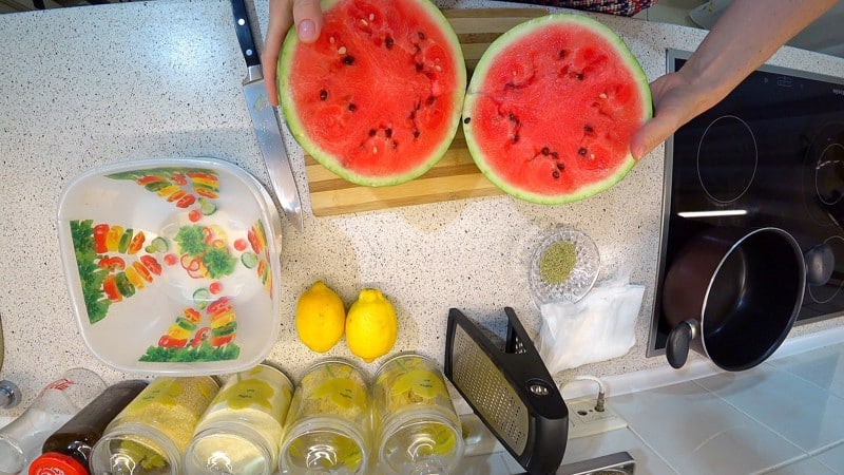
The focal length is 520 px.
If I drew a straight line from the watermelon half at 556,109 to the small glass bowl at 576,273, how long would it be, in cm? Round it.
approximately 24 cm
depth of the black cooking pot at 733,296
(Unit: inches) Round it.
approximately 27 in
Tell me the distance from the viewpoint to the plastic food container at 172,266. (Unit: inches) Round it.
approximately 23 in
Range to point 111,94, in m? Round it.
approximately 0.55 m
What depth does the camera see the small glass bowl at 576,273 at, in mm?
approximately 665 mm
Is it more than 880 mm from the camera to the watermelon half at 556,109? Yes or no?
no
